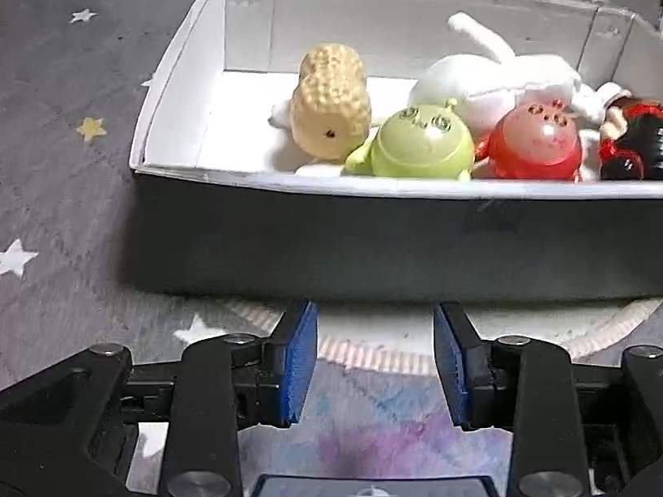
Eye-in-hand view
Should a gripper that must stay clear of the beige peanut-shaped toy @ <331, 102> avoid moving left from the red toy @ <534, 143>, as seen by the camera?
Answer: yes
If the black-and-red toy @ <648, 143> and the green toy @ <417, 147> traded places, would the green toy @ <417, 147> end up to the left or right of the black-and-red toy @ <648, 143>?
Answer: right
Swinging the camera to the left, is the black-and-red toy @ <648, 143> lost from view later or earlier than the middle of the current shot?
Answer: earlier
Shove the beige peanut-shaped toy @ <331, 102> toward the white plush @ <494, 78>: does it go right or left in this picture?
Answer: right
